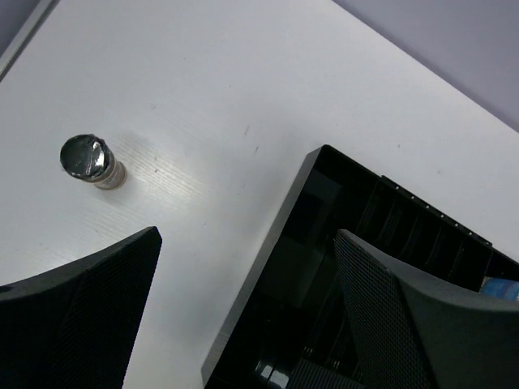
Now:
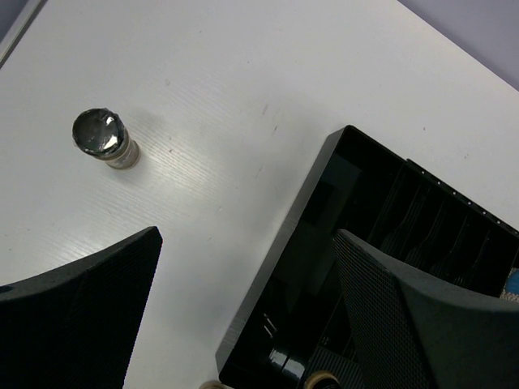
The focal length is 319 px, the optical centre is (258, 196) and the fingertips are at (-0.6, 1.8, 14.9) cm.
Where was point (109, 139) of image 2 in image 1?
[95, 163]
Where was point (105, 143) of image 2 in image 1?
[91, 166]
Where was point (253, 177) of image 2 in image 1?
[236, 194]
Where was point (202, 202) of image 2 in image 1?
[187, 219]
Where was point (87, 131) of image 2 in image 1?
[75, 156]
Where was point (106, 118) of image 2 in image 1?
[92, 143]
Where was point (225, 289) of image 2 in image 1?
[210, 304]
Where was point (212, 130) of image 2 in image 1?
[196, 150]
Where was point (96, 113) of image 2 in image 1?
[82, 138]
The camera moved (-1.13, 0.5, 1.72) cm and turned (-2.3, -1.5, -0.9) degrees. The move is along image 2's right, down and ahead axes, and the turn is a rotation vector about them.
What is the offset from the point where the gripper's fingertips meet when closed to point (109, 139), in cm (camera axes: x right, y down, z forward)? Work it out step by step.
Same point in image 1: (95, 163)
Lens distortion: small
With the camera's turn undone = (95, 163) rotated by (2.3, 1.5, 0.9) degrees = (105, 148)
Shift in y = 148 - 139 = 9 px, too small to triangulate
Depth by eye ~ 26.3 cm
Right of the camera = (x - centre x) * depth / focal length = (109 - 258) * 26.3 / 319 = -12.3 cm
Down from the camera = (y - centre y) * depth / focal length = (139 - 196) * 26.3 / 319 = -4.7 cm
Offset = (right, down, depth) - fingertips = (-12.3, -4.7, 26.3) - (-0.6, 1.8, 14.9) = (-11.7, -6.5, 11.4) cm
If I closed now, would that point be between the fingertips? no
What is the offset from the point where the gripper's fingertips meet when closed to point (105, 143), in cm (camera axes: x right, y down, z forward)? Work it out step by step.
Same point in image 1: (91, 166)
Lens distortion: small
With the camera's turn undone = (91, 166) rotated by (2.3, 1.5, 0.9) degrees = (101, 151)
Shift in y = 151 - 143 = 8 px, too small to triangulate
Depth by eye ~ 26.2 cm
Right of the camera = (x - centre x) * depth / focal length = (105 - 258) * 26.2 / 319 = -12.6 cm
Down from the camera = (y - centre y) * depth / focal length = (143 - 196) * 26.2 / 319 = -4.4 cm
Offset = (right, down, depth) - fingertips = (-12.6, -4.4, 26.2) - (-0.6, 1.8, 14.9) = (-12.0, -6.2, 11.3) cm
If I closed now, would that point be between the fingertips? no
